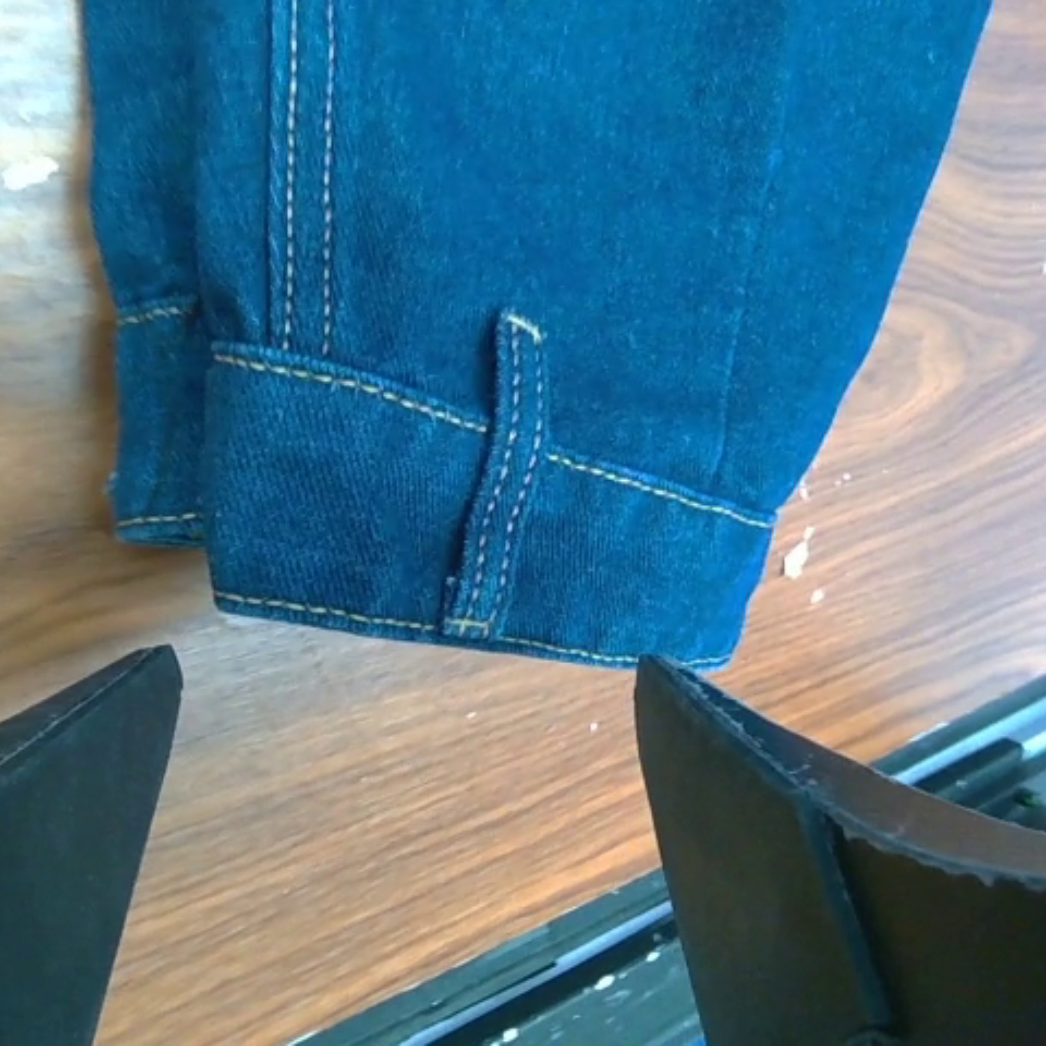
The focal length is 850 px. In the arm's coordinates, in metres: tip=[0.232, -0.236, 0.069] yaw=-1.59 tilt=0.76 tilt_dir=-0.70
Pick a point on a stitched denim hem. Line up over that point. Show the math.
Stitched denim hem: pixel (480, 526)
Where the gripper would land: (280, 573)
Offset right in the picture ≈ 0.017 m
Offset up in the picture ≈ 0.024 m
Picture right, in the arm's axes = (cos(yaw), sin(yaw)) = (cos(-1.59), sin(-1.59)) = (-0.019, -1.000)
Picture up, in the arm's axes = (-sin(yaw), cos(yaw)) = (1.000, -0.019)
Move = offset right * picture right + offset up * picture up = 0.017 * (-0.019, -1.000) + 0.024 * (1.000, -0.019) = (0.024, -0.017) m
Goal = tip + move = (0.232, -0.236) + (0.024, -0.017) = (0.256, -0.253) m
Distance to move = sqrt(0.024^2 + (-0.017)^2) = 0.029 m
Lined up before moving (within 0.02 m)? 0.029 >= 0.02, so no
